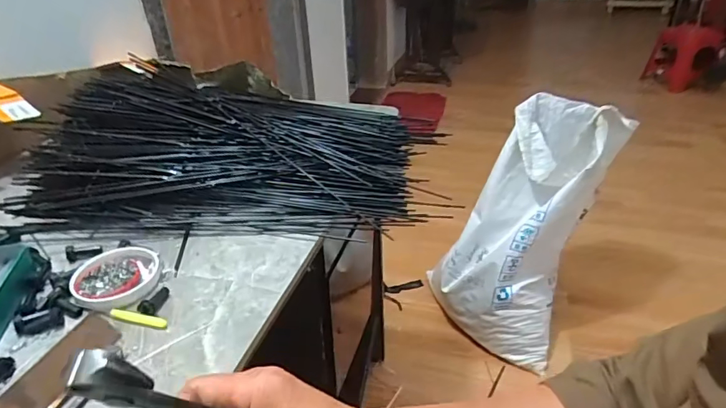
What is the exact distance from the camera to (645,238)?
2.04 m

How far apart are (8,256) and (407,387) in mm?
1061

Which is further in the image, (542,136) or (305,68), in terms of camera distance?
(305,68)

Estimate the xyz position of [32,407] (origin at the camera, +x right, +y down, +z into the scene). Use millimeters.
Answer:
(-274, 169, 397)

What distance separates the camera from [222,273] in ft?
1.81

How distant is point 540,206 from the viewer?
1.32 metres

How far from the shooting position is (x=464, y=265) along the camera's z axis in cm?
141.6

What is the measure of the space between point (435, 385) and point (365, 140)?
90.2 cm

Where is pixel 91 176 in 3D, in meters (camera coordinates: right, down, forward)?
(-0.380, -0.039, 0.669)

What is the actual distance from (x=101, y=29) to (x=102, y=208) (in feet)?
2.73

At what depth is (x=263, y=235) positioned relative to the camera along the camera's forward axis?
2.002 feet

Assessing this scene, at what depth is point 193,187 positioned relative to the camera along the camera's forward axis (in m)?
0.66

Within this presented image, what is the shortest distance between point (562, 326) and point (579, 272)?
34.6cm

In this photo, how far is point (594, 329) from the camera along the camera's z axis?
157.3cm

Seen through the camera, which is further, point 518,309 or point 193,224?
point 518,309

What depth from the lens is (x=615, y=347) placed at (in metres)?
1.47

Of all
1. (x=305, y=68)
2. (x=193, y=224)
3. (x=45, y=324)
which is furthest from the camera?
(x=305, y=68)

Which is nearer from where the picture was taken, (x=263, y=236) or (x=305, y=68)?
(x=263, y=236)

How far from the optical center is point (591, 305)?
168.5cm

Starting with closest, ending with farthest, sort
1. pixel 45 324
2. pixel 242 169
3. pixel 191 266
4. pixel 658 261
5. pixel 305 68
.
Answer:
pixel 45 324
pixel 191 266
pixel 242 169
pixel 658 261
pixel 305 68

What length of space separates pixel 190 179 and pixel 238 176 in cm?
6.5

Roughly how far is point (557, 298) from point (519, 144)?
0.65m

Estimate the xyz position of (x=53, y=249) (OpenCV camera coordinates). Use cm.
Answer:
(-39.5, 5.8, 61.1)
